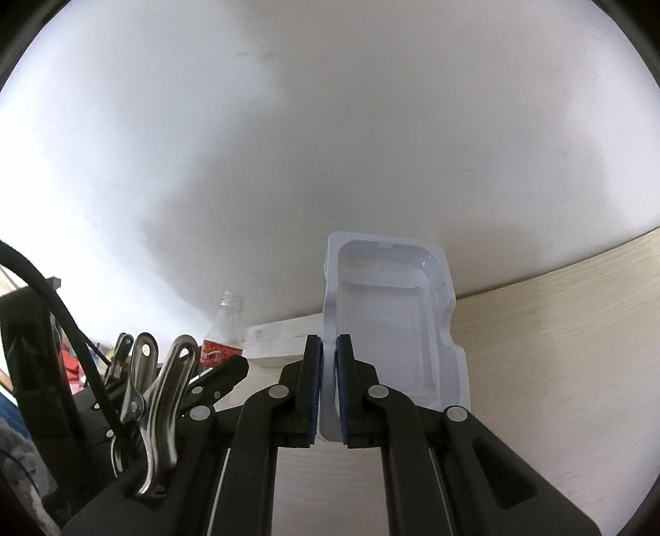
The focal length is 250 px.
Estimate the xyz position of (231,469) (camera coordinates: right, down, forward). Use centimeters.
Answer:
(-2.4, 4.6, 4.4)

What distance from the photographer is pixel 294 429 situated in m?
0.067

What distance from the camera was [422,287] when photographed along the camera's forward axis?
19.3 centimetres

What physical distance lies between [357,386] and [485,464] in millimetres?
54

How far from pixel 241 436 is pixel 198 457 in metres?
0.014

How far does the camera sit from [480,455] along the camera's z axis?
50mm

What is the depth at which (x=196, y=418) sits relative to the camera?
0.061 metres

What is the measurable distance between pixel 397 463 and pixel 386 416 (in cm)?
1.9

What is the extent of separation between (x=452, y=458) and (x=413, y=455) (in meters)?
0.014

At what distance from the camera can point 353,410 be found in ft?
0.246

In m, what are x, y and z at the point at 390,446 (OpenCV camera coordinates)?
(0.016, 0.046, 0.056)

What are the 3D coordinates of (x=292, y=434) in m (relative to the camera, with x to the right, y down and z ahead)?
(-0.012, 0.048, 0.066)

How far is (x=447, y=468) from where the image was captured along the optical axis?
5.2 centimetres

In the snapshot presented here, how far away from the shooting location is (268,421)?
0.064 metres

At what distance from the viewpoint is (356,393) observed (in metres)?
0.082

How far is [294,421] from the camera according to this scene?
0.070m
